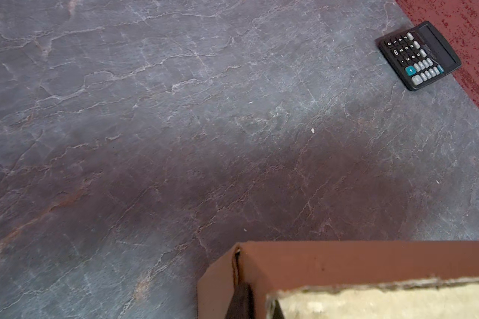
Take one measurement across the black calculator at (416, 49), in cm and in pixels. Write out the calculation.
Actual span ≈ 11.9 cm
Edges: (404, 30), (436, 80)
Span in the image = √((436 - 404)² + (80 - 30)²) = 59 px
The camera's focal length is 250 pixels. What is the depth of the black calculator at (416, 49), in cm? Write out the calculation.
Depth = focal length · actual span / span in the image = 250 · 11.9 / 59 = 50.4 cm
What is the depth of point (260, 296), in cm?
8.1
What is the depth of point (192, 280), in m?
0.239
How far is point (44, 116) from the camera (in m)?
0.252
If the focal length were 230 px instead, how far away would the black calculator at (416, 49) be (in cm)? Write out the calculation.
Depth = focal length · actual span / span in the image = 230 · 11.9 / 59 = 46.4 cm
